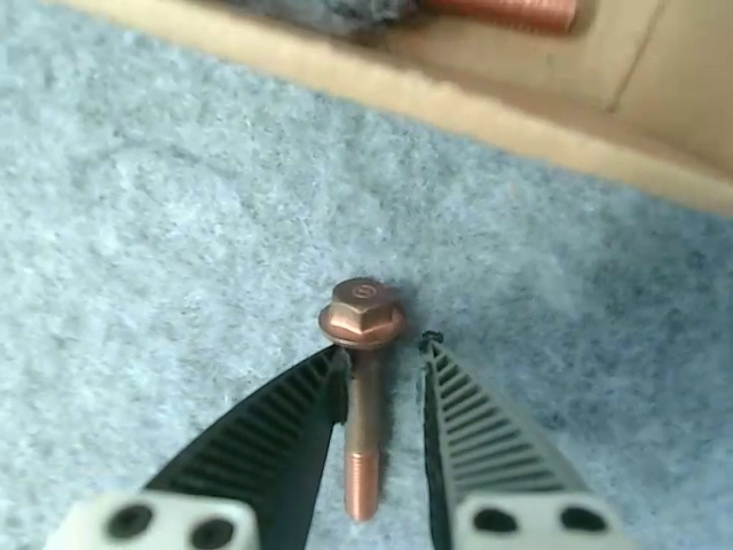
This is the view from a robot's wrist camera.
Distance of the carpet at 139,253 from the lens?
12.8 centimetres
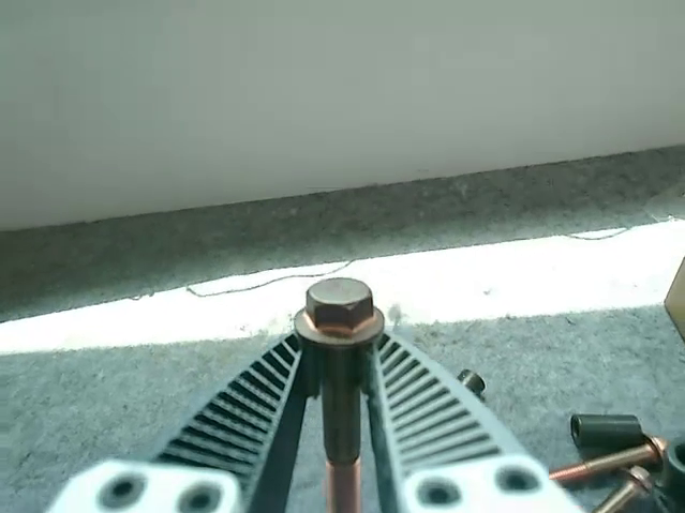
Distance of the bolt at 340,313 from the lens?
11.7 centimetres
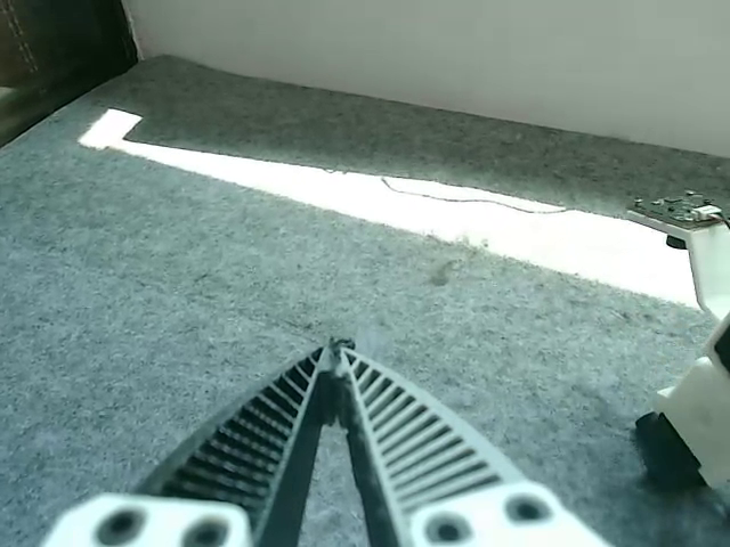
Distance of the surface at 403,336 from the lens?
31.8 centimetres
